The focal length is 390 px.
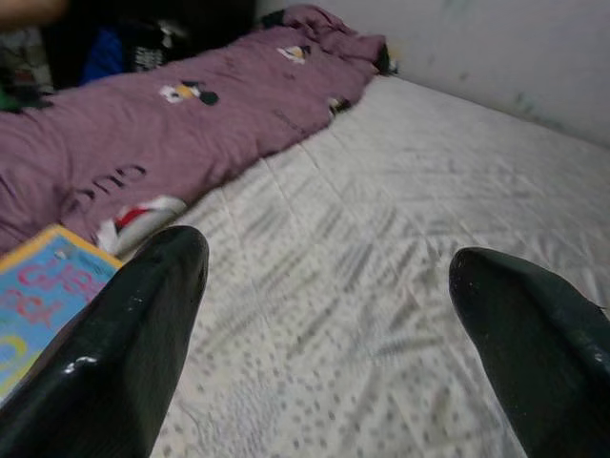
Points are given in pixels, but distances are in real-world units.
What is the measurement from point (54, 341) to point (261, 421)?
0.320 meters

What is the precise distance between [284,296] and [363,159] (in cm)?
41.2

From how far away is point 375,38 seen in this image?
4.006 feet

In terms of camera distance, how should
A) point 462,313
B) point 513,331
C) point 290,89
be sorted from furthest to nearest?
point 290,89 > point 462,313 > point 513,331

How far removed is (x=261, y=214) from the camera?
1.909 feet

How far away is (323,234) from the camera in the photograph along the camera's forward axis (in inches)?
22.45

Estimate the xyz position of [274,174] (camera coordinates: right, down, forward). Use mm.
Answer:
(-56, -94, 678)

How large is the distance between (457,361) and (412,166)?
46.1cm

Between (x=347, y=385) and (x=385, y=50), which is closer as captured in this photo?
(x=347, y=385)

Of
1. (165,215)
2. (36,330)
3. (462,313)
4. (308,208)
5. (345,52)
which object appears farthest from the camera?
(345,52)

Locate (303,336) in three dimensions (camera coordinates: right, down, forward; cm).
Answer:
(-0.4, 11.8, 42.3)

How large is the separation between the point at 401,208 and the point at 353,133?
0.928 ft

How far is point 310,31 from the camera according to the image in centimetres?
127.4

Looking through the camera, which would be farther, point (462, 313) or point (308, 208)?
point (308, 208)

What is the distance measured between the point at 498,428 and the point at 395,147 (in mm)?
612

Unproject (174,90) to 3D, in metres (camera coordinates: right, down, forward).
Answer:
(-0.282, -0.294, 0.827)

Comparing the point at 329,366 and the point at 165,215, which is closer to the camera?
the point at 329,366

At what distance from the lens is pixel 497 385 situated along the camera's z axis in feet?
0.267

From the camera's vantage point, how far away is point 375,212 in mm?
641

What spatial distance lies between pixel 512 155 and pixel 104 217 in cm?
91.0

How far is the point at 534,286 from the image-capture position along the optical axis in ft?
0.235

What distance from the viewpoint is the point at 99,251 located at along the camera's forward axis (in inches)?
16.85

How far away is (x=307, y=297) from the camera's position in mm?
468
